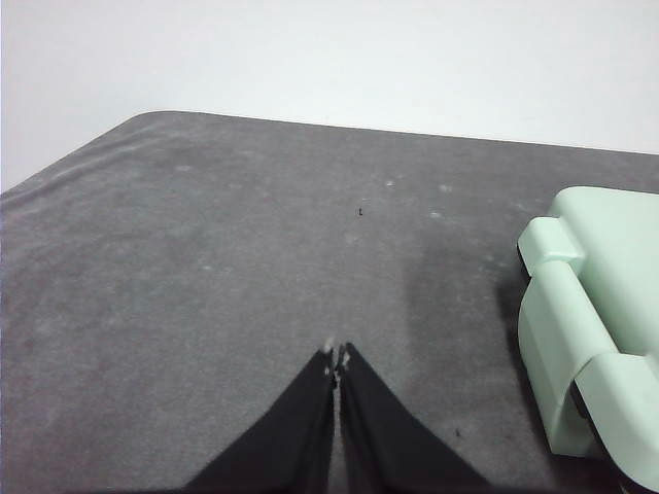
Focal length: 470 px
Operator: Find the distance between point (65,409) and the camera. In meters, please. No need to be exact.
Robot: 0.25 meters
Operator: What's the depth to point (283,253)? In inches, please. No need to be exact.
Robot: 15 inches
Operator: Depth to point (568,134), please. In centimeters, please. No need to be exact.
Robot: 68 centimeters
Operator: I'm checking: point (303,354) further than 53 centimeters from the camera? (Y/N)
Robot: N
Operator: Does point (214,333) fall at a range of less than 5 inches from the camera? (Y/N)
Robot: N
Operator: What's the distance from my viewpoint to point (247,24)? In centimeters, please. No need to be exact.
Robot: 63 centimeters
